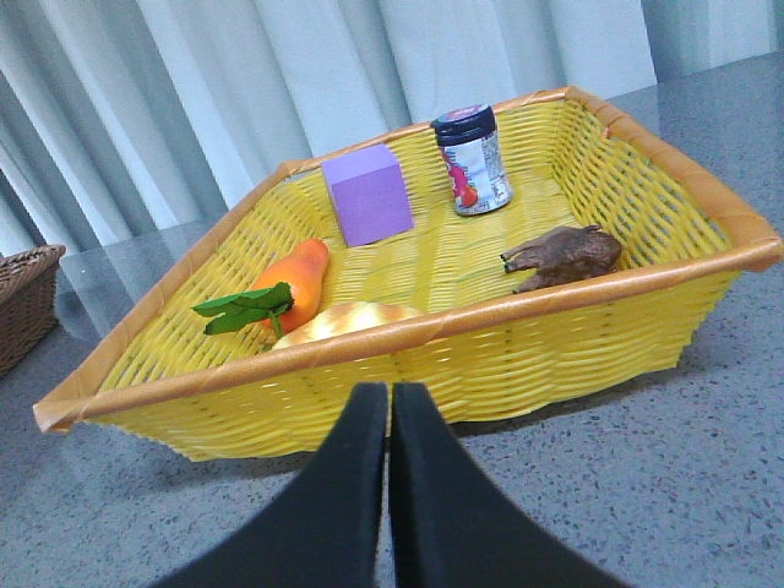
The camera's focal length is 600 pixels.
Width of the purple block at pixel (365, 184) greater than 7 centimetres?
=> no
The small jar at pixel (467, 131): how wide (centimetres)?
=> Around 4.1 centimetres, I'd say.
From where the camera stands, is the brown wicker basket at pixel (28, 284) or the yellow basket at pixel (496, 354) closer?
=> The yellow basket, by the look of it.
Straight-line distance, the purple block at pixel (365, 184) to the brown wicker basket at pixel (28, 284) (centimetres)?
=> Looks like 30.1 centimetres.
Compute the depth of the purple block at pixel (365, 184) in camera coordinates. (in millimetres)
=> Looks like 470 millimetres.
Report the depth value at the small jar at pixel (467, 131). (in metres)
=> Around 0.451 metres.
